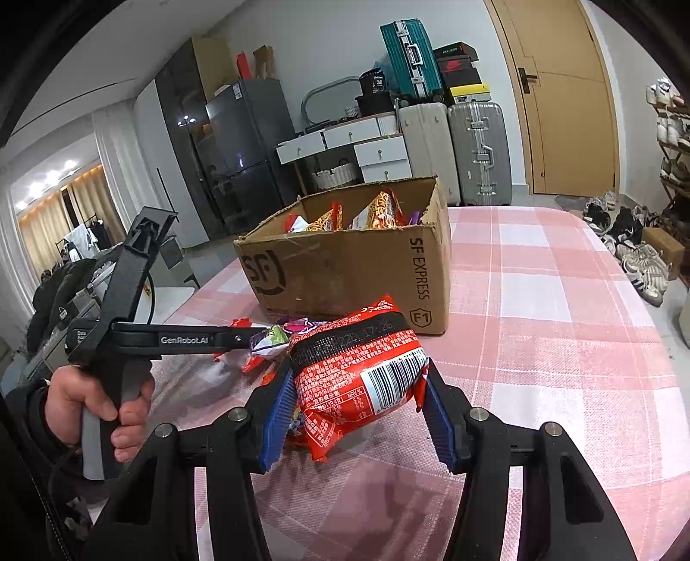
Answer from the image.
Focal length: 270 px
<question>Report the depth value at the spot at (446, 174). Report lengths in m.</question>
<answer>1.92</answer>
<question>Guess how far the spot at (303, 154) is from the lens. Report lengths in m.</question>
<answer>2.08</answer>
<question>Which one's further back, the spot at (558, 230) or the spot at (446, 96)?</question>
<answer>spot at (446, 96)</answer>
